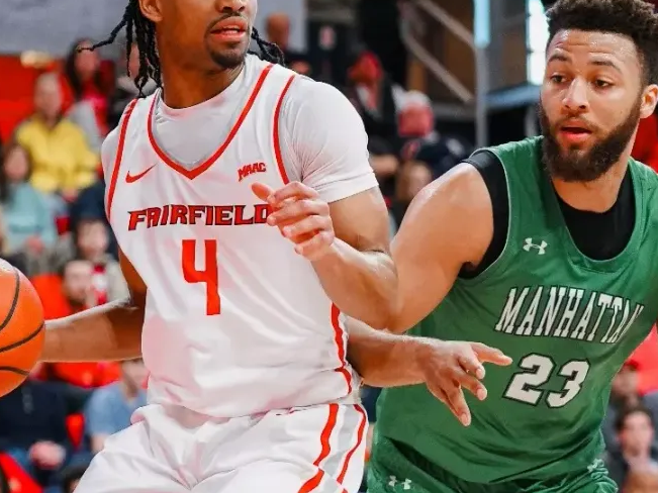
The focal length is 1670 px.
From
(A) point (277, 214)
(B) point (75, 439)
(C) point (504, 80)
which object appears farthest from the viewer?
(C) point (504, 80)

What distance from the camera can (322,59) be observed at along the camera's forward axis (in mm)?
12072

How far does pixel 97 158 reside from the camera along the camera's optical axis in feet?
33.8

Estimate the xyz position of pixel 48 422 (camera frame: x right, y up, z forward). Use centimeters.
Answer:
(-145, -91, 860)

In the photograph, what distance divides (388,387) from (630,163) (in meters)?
0.87

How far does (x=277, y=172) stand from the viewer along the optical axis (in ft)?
12.4

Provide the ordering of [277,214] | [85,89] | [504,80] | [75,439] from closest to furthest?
1. [277,214]
2. [75,439]
3. [85,89]
4. [504,80]

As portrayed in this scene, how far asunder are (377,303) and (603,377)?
0.91 metres

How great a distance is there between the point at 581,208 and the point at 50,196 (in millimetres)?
6180

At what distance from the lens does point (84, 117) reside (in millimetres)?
10513

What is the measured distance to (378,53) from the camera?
1346 centimetres

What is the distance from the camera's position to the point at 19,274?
4.03 metres

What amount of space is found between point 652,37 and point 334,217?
3.54ft

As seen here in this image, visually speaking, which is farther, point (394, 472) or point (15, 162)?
point (15, 162)

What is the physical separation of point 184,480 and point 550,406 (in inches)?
38.1

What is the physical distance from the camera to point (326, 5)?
1305 cm

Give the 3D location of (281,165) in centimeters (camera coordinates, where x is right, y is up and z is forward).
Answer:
(-11, 18, 378)

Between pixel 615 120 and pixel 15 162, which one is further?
pixel 15 162

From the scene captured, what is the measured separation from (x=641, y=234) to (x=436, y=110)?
9987 millimetres

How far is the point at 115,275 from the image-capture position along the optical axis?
30.5 ft

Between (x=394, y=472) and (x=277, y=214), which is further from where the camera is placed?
(x=394, y=472)

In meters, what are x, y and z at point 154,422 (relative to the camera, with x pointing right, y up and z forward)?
(-0.40, -0.41, 3.85)

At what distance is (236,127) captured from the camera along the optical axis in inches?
151
